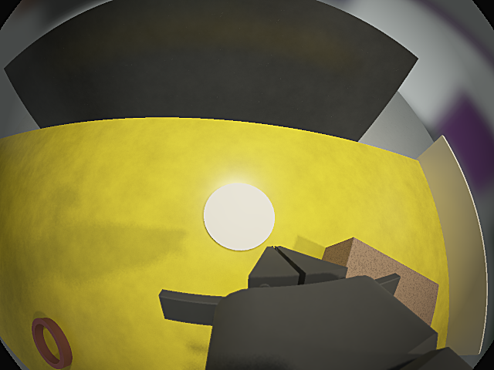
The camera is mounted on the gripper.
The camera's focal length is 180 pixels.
The gripper is lined up with point (153, 138) once it moves 0.197 metres to the left and 0.130 metres up.
The gripper is lined up with point (356, 186) once it moves 0.208 metres to the right and 0.035 metres up.
The gripper is lined up with point (146, 125) once it moves 0.226 metres to the left and 0.164 metres up.
Centering the tool tip on the coaster at (238, 216) calls for a sideways translation of 0.029 metres to the left.
